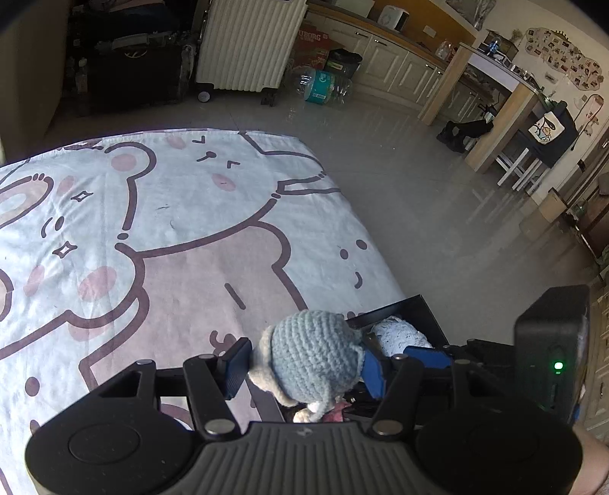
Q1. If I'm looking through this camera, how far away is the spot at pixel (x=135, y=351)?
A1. 0.233 meters

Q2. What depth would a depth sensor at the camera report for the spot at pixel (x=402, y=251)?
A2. 0.735 meters

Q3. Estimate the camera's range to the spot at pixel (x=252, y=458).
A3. 0.050 meters

